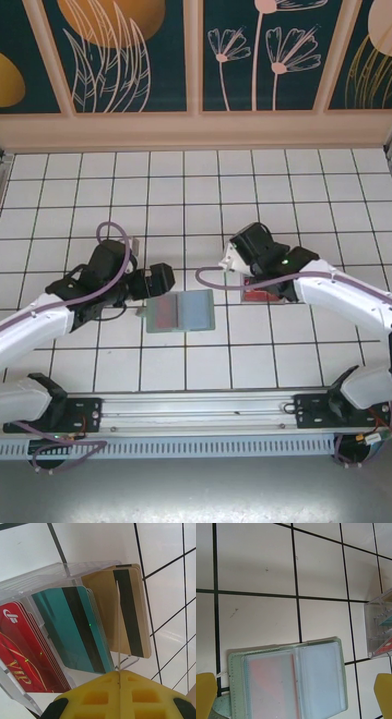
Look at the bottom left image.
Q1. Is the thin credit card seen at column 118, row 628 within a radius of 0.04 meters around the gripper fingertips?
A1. no

